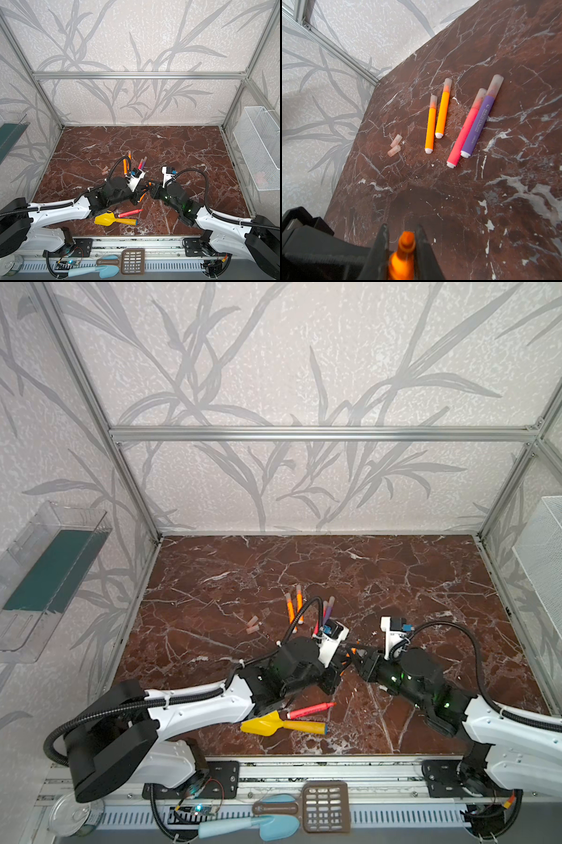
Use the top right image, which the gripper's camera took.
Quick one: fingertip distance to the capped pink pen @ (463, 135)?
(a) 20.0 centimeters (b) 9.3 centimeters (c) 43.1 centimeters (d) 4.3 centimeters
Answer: (a) 20.0 centimeters
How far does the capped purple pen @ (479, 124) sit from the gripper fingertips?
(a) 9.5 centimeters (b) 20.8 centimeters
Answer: (b) 20.8 centimeters
